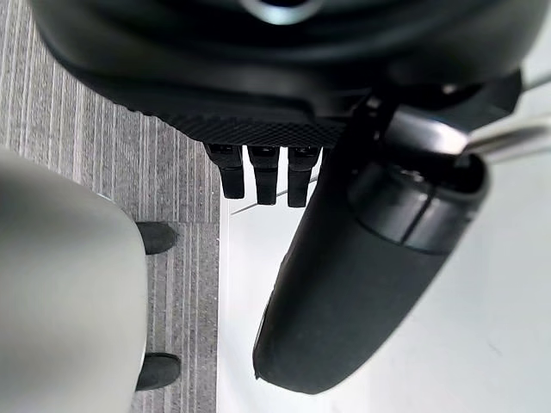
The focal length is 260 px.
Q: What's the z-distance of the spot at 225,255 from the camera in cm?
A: 55.1 centimeters
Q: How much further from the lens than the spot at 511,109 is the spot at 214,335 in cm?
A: 55.3 centimeters
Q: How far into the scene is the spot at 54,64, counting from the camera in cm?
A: 50.8 centimeters
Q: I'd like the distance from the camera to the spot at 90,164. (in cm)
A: 52.5 centimeters
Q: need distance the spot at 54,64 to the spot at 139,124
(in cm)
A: 18.7 centimeters
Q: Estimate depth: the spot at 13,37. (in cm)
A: 47.7 centimeters
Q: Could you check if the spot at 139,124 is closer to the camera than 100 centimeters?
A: yep
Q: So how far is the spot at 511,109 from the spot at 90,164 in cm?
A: 66.0 centimeters
